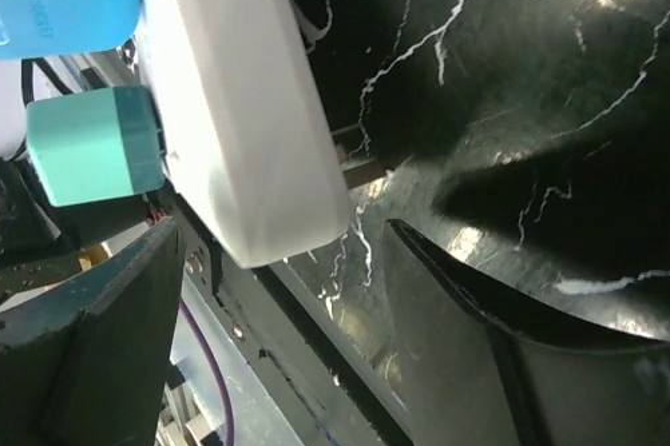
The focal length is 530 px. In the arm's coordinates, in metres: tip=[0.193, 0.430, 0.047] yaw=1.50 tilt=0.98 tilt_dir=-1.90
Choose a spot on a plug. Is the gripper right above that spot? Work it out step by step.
Plug: pixel (96, 146)
Where the gripper would land: (354, 189)
Error right in the image ≈ -0.076 m
Error up in the image ≈ -0.004 m
Image right, in the arm's axes = (cos(yaw), sin(yaw)) = (cos(1.50), sin(1.50)) = (0.071, 0.997)
Image up, in the arm's axes = (-sin(yaw), cos(yaw)) = (-0.997, 0.071)
Move = error right * image right + error up * image up = -0.076 * (0.071, 0.997) + (-0.004) * (-0.997, 0.071) = (-0.001, -0.076) m
Target = tip + move = (0.193, 0.430) + (-0.001, -0.076) = (0.192, 0.354) m
Distance to move = sqrt((-0.001)^2 + (-0.076)^2) = 0.076 m
Lined up (within 0.02 m)? 0.076 >= 0.02, so no
